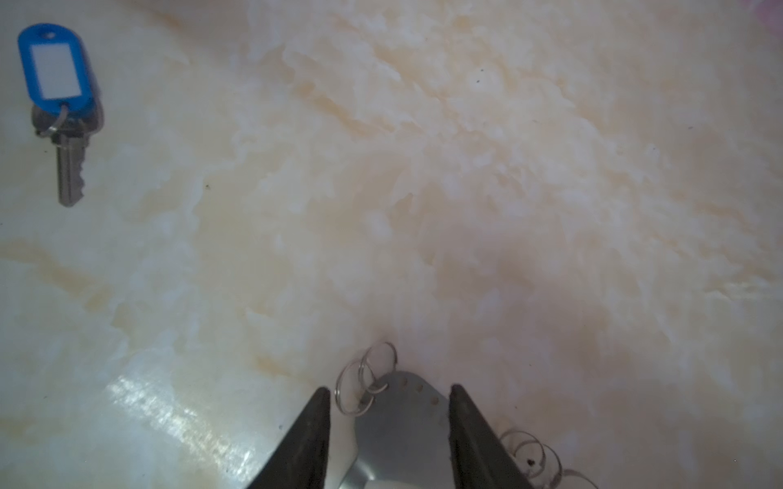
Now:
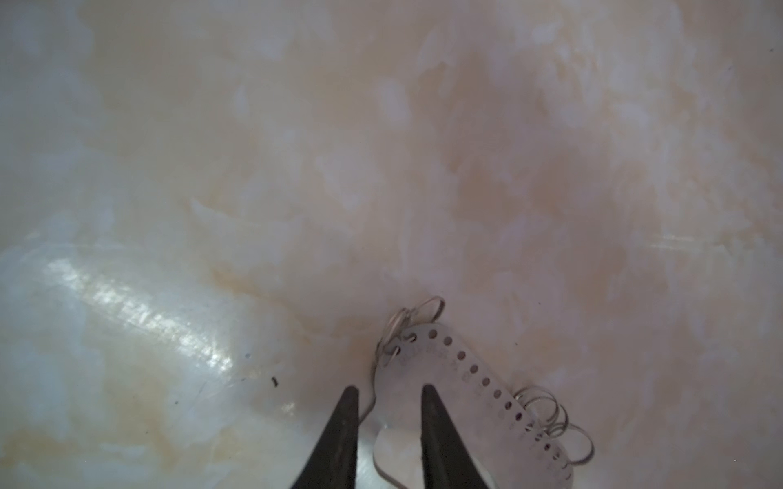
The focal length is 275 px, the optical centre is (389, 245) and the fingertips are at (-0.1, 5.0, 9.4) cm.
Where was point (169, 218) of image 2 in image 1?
[231, 323]
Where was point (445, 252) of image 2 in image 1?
[433, 326]
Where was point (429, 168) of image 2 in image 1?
[410, 264]
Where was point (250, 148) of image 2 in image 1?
[284, 269]
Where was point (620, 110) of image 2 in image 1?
[562, 197]
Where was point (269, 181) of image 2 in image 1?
[296, 289]
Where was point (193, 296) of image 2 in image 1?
[244, 379]
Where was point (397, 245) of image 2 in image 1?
[392, 323]
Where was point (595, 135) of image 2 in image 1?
[545, 218]
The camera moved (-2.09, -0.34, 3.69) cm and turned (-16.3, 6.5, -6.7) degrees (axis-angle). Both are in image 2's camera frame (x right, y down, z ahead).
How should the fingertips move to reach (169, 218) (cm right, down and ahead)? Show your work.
Match in image 1: (231, 323)
Lens distortion: small
Without the rotation = (231, 323) rotated by (16.3, -6.5, 6.7) degrees = (188, 224)
Parallax in x = 188 - 169 = 19 px
Pixels from centre = 188 - 389 = -201 px
Depth = (focal length * move right - pixels from centre * move ahead) / parallax = (275 * (-2.09) - (-201) * 3.69) / 19 = (-574.75 - (-741.69)) / 19 = 166.94 / 19 = 8.8 cm
Right of the camera = (x - centre x) * depth / focal length = (169 - 389) * 8.8 / 275 = -7.0 cm
Down from the camera = (y - centre y) * depth / focal length = (218 - 245) * 8.8 / 275 = -0.9 cm
From the fingertips = (right, down, depth) - fingertips = (-7.0, -0.9, 8.8) - (-0.1, 5.0, 9.4) = (-6.9, -5.9, -0.6) cm
Between the fingers? no
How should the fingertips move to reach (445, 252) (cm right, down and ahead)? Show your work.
Match in image 1: (433, 326)
Lens distortion: small
Without the rotation = (433, 326) rotated by (16.3, -6.5, 6.7) degrees = (395, 248)
Parallax in x = 395 - 445 = -50 px
Pixels from centre = 395 - 389 = 6 px
Depth = (focal length * move right - pixels from centre * move ahead) / parallax = (275 * (-2.09) - 6 * 3.69) / (-50) = (-574.75 - 22.14) / (-50) = -596.89 / (-50) = 11.9 cm
Right of the camera = (x - centre x) * depth / focal length = (445 - 389) * 11.9 / 275 = 2.4 cm
Down from the camera = (y - centre y) * depth / focal length = (252 - 245) * 11.9 / 275 = 0.3 cm
From the fingertips = (right, down, depth) - fingertips = (2.4, 0.3, 11.9) - (-0.1, 5.0, 9.4) = (2.5, -4.7, 2.5) cm
Between the fingers? no
